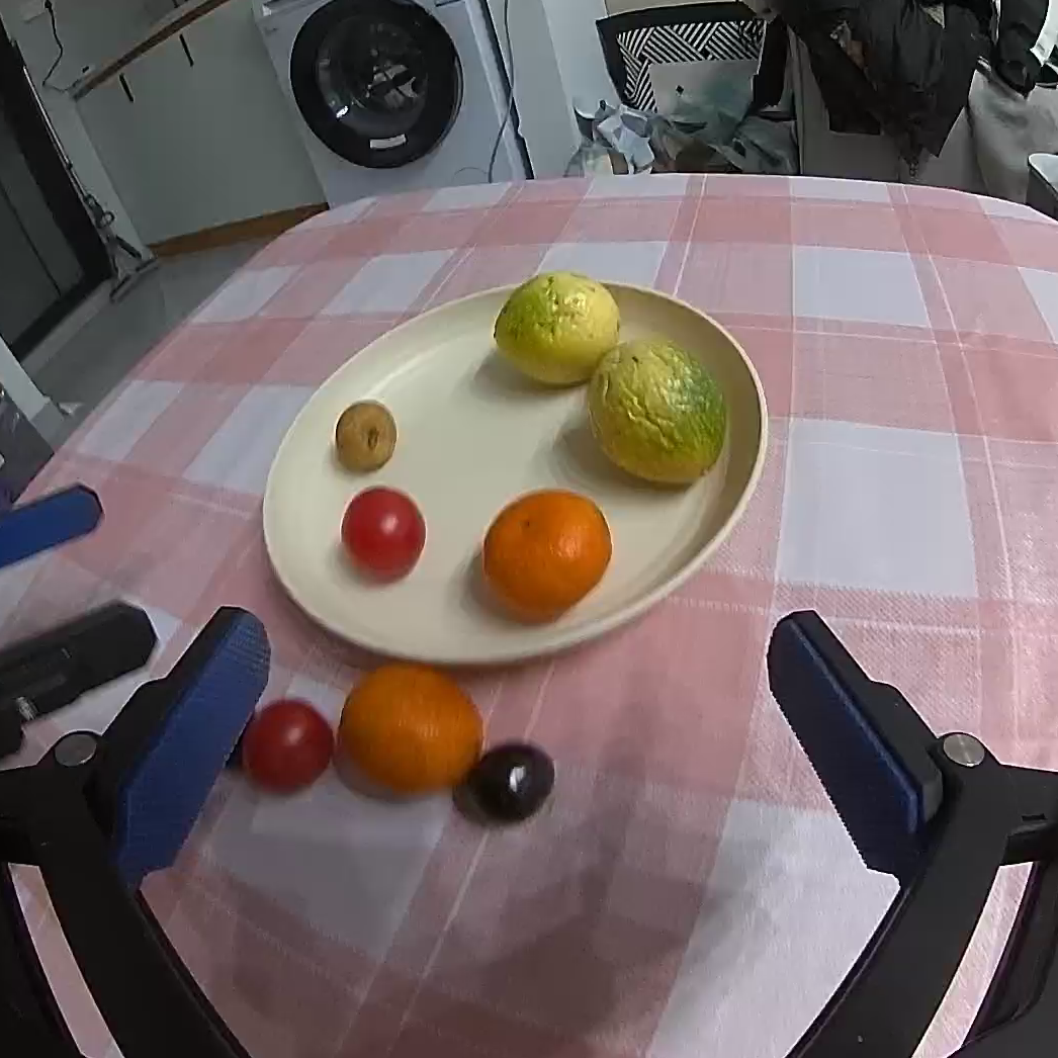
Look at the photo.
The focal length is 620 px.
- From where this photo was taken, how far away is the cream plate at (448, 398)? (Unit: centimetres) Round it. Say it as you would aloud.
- Twenty-nine centimetres.
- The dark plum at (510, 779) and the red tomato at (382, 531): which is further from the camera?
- The red tomato.
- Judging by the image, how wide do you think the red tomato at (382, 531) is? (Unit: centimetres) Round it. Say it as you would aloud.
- Three centimetres.
